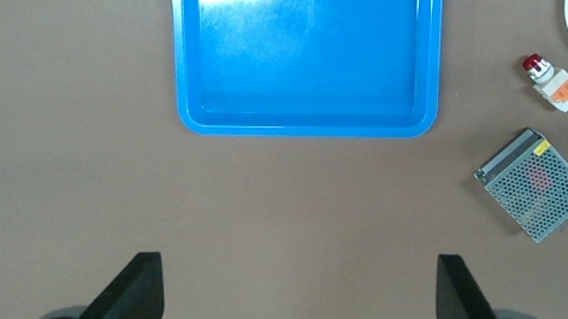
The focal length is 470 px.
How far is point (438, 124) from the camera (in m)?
0.63
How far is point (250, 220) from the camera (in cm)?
65.5
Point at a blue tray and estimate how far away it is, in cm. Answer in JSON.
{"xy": [307, 21], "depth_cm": 60.6}
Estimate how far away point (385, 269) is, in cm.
66.5
